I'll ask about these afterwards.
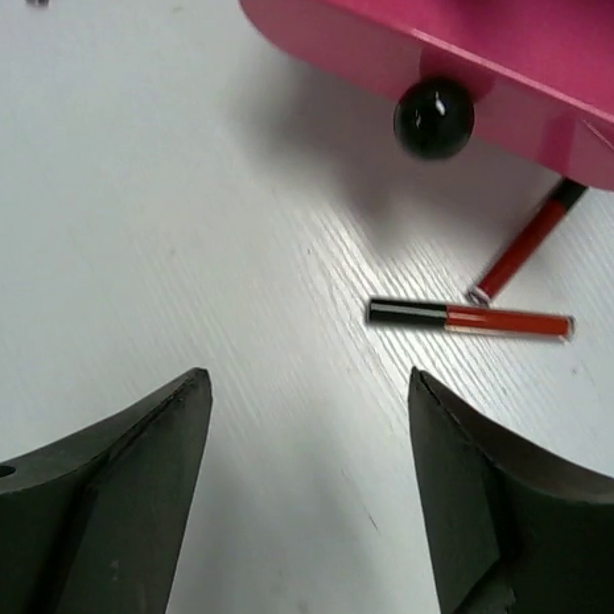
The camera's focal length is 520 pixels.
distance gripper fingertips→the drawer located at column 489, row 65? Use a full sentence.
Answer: The drawer located at column 489, row 65 sits 4.9 inches from the gripper's fingertips.
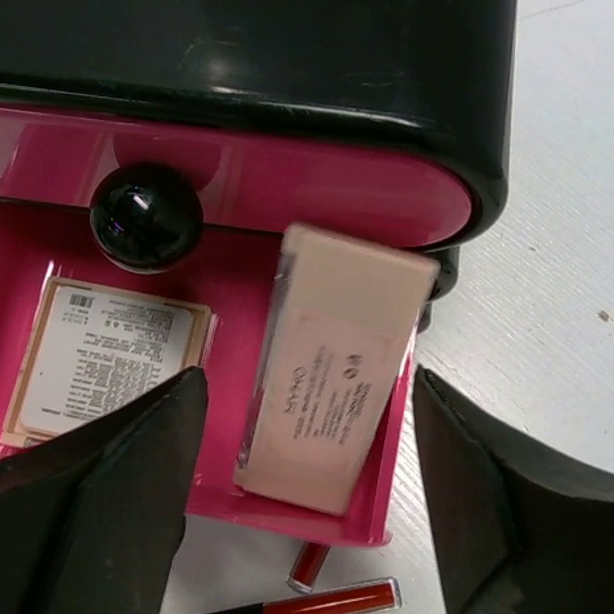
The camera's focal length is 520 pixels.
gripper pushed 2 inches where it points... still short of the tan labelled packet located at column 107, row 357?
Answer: no
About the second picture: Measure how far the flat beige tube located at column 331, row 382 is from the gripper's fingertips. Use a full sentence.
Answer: The gap from the gripper tips to the flat beige tube located at column 331, row 382 is around 1.0 inches.
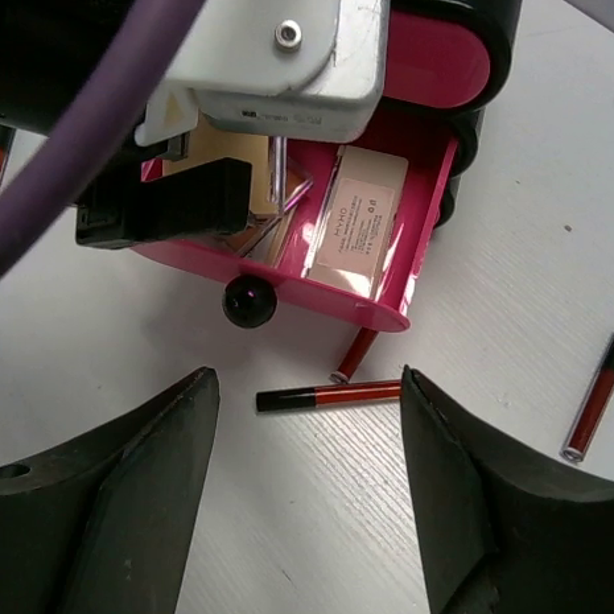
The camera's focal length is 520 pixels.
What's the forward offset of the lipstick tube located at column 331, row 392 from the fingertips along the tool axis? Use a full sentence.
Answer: Looking down the gripper's axis, the fingertips are behind the lipstick tube located at column 331, row 392 by 3.8 inches.
